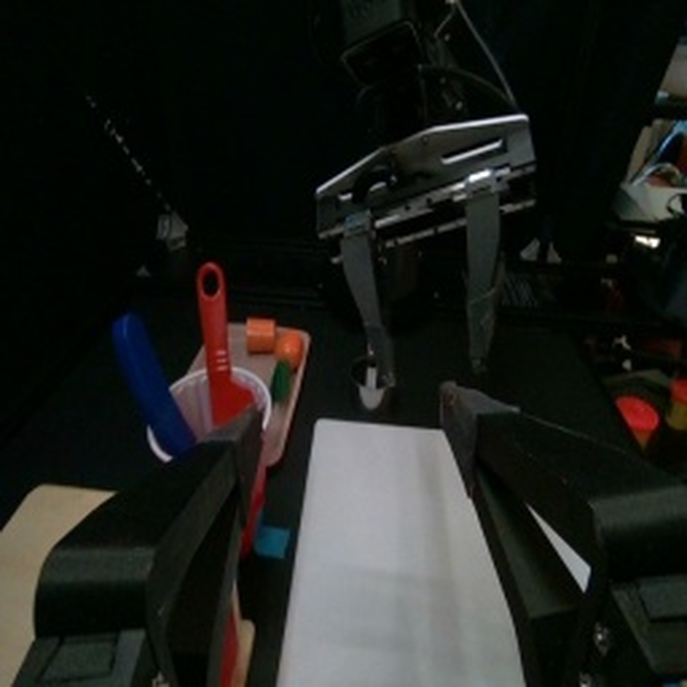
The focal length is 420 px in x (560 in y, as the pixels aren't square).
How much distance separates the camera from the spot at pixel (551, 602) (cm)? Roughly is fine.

10 cm

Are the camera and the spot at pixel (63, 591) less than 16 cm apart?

yes

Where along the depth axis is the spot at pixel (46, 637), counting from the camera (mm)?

68 mm

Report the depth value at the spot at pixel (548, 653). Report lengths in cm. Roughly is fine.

10 cm

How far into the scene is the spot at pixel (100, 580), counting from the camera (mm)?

69 mm

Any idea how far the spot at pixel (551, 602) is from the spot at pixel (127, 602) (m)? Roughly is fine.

0.09 m

